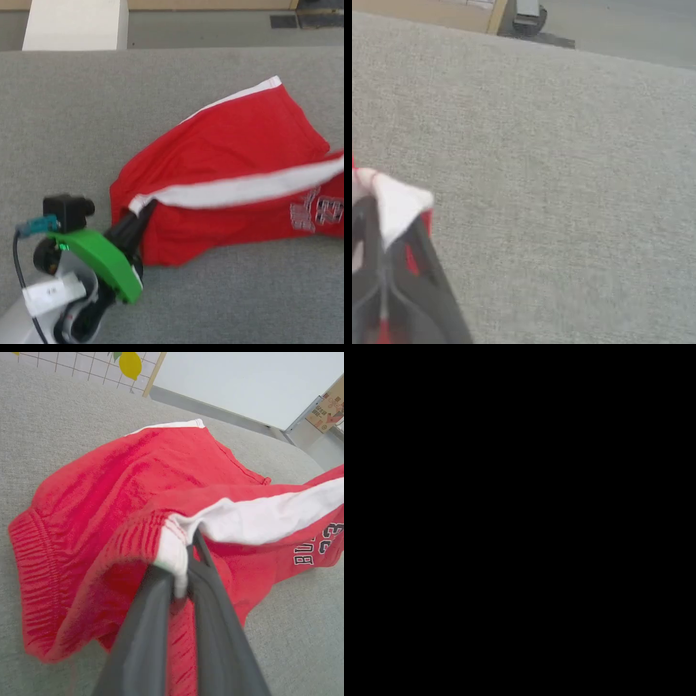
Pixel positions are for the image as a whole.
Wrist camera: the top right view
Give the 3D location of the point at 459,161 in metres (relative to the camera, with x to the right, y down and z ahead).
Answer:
(-0.034, -0.006, 0.268)

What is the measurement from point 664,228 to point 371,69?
0.189m

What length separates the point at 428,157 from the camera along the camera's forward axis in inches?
10.36

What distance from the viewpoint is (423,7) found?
0.854 meters

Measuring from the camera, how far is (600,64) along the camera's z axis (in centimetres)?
37.5

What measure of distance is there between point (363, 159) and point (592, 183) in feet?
0.410

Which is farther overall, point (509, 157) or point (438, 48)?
point (438, 48)

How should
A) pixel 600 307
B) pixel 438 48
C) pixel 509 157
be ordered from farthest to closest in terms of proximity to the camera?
pixel 438 48 > pixel 509 157 > pixel 600 307

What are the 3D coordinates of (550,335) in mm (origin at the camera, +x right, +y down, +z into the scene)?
(10, 71, 224)

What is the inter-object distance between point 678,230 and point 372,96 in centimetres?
18.1

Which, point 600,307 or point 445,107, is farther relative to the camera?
point 445,107

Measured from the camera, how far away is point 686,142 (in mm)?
335

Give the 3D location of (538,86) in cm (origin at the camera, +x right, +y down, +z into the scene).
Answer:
(0.9, -5.6, 33.3)

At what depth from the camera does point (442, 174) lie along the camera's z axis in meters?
0.259

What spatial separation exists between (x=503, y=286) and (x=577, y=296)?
3.4 cm

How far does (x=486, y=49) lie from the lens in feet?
1.145

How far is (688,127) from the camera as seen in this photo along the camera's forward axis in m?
0.346

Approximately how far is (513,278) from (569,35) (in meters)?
0.806

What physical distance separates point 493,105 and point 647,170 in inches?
3.68

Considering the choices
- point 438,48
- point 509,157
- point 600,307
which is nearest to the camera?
point 600,307

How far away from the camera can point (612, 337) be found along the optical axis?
0.234 meters

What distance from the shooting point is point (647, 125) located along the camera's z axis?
335mm
